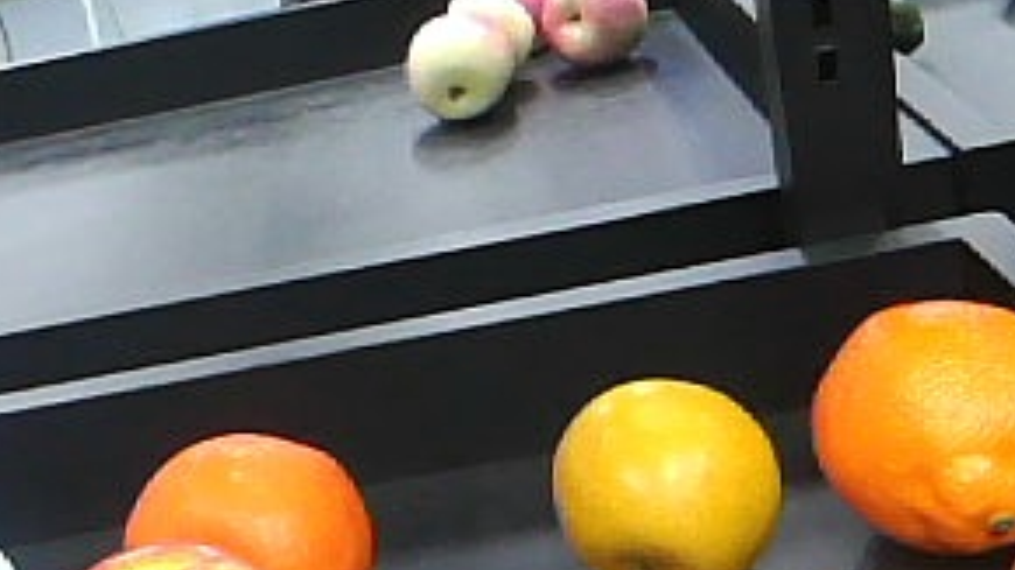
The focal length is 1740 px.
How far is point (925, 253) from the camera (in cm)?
76.0
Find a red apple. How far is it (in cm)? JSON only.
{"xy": [460, 71], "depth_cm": 130.8}
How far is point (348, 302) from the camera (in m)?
0.895
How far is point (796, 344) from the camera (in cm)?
77.9
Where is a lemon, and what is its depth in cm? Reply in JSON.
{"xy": [663, 473], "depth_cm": 62.0}
